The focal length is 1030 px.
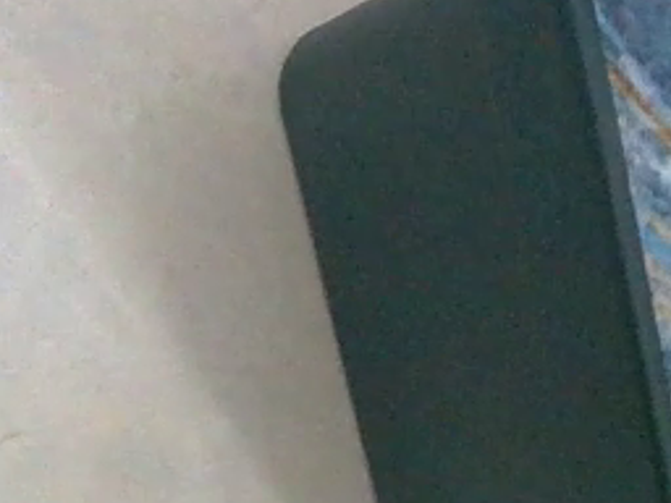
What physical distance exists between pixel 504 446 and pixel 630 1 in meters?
0.05

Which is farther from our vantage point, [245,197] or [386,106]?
[245,197]

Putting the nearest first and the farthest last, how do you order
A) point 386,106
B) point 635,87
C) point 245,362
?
point 635,87 < point 386,106 < point 245,362

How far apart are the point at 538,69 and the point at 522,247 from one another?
20 millimetres

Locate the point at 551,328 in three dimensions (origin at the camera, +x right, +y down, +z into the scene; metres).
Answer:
(0.023, 0.008, 0.106)

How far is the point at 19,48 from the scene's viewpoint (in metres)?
0.15

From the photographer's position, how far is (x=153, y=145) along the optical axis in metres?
0.15

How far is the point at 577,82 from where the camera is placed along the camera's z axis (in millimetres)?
93

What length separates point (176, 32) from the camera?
0.510ft

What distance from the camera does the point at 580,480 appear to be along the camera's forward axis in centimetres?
10.7

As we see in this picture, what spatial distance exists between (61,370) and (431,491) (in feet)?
0.17

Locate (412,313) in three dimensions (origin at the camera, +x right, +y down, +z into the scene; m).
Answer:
(0.010, 0.008, 0.135)

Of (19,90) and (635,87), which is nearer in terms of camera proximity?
(635,87)

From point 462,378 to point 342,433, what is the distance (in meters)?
0.04

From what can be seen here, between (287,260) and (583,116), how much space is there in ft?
0.24

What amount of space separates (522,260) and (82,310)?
0.220ft

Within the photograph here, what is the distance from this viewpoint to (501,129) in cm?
10.6

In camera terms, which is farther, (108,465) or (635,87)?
(108,465)

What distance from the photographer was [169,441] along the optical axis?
151 mm

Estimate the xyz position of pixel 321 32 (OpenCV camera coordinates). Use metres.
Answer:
(-0.002, -0.031, 0.152)

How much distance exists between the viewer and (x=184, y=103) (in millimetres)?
155

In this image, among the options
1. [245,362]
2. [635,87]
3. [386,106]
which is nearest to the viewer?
[635,87]

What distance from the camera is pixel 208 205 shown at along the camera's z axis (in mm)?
156
